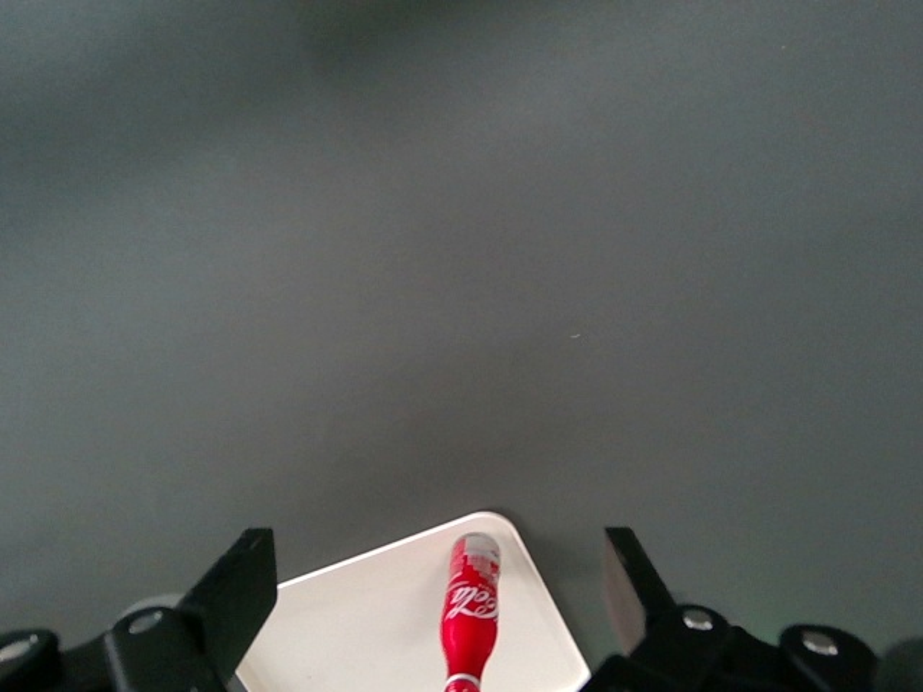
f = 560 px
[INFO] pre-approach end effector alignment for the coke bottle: right: 1 cm; down: 22 cm
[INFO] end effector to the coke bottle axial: 30 cm
